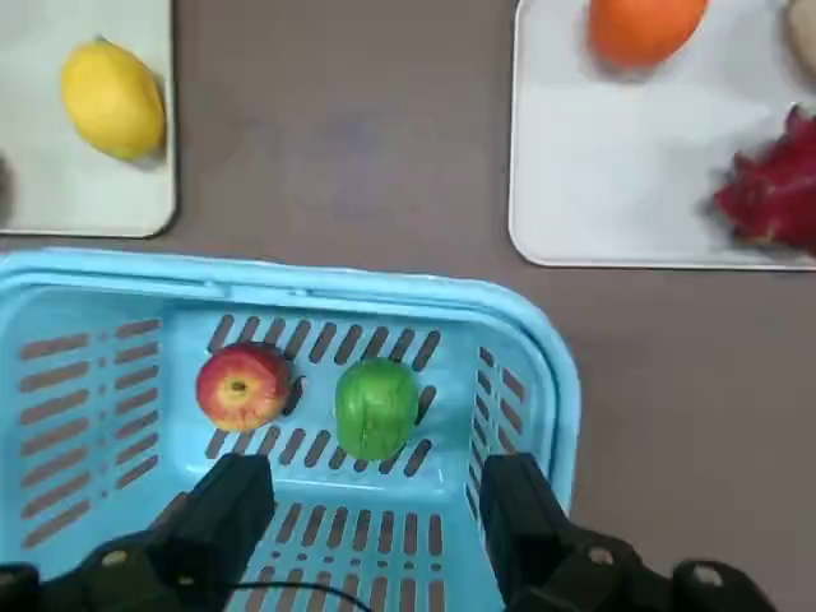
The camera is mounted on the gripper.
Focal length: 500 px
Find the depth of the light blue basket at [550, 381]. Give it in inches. 9.3 inches
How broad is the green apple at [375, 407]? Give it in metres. 0.060 metres
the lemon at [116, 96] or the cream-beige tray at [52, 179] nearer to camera The lemon
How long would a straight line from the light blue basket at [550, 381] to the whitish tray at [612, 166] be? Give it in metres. 0.235 metres
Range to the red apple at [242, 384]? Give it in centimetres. 36.6 centimetres
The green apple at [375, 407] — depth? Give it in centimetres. 34.6 centimetres
